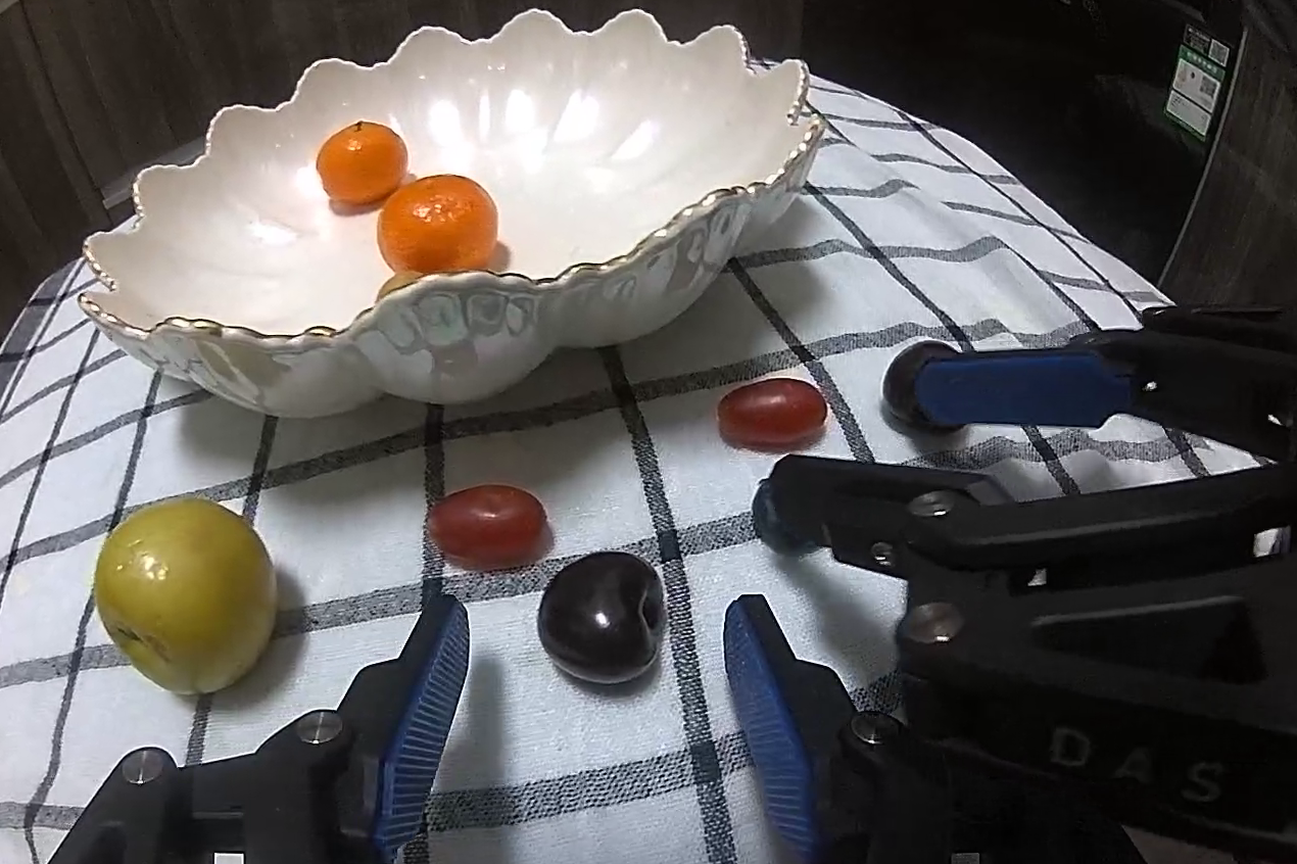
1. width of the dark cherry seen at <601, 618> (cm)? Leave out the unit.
2.6
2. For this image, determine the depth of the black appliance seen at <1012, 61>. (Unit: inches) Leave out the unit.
16.1
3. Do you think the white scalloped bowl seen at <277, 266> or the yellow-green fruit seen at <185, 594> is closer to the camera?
yellow-green fruit
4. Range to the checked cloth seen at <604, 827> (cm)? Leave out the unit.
11.0
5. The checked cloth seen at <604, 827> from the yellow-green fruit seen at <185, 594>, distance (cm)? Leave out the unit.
10.0
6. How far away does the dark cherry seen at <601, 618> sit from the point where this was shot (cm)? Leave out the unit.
12.0
